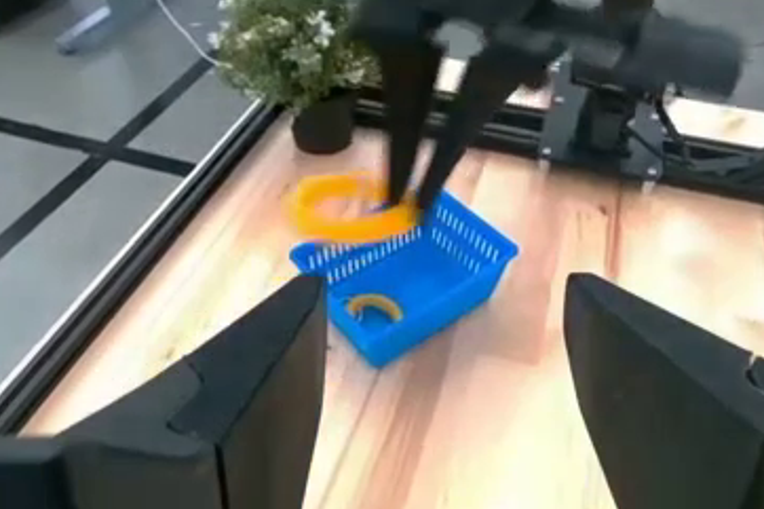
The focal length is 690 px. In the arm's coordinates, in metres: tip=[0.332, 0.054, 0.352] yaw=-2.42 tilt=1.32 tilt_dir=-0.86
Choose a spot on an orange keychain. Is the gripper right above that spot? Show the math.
Orange keychain: pixel (385, 224)
Spot straight below the gripper: below the picture
Offset right in the picture ≈ -0.009 m
Offset up in the picture ≈ 0.138 m
Picture right, in the arm's axes = (cos(yaw), sin(yaw)) = (cos(-2.42), sin(-2.42)) = (-0.751, -0.661)
Picture up, in the arm's axes = (-sin(yaw), cos(yaw)) = (0.661, -0.751)
Move = offset right · picture right + offset up · picture up = -0.009 · (-0.751, -0.661) + 0.138 · (0.661, -0.751) = (0.098, -0.098) m
New position = tip + move = (0.332, 0.054) + (0.098, -0.098) = (0.430, -0.044) m
Distance to move = √(0.098² + (-0.098)²) = 0.139 m
Lined up (within 0.02 m)? 0.139 ≥ 0.02, so no
